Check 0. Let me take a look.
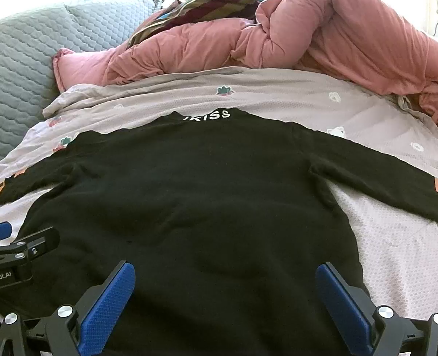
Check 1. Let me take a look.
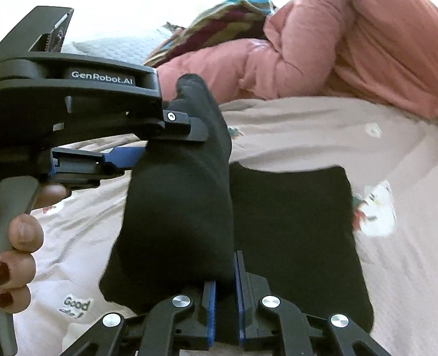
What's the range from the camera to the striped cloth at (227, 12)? 51.2 centimetres
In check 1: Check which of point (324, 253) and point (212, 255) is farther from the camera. Point (324, 253)
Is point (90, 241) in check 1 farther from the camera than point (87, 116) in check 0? No
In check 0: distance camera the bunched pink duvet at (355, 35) 42.6 centimetres
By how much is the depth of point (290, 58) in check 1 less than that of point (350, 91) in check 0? 8.6 centimetres
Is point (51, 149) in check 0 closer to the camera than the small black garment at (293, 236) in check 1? No
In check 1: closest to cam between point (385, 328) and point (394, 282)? Point (385, 328)
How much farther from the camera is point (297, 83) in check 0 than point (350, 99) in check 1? 14.0 centimetres
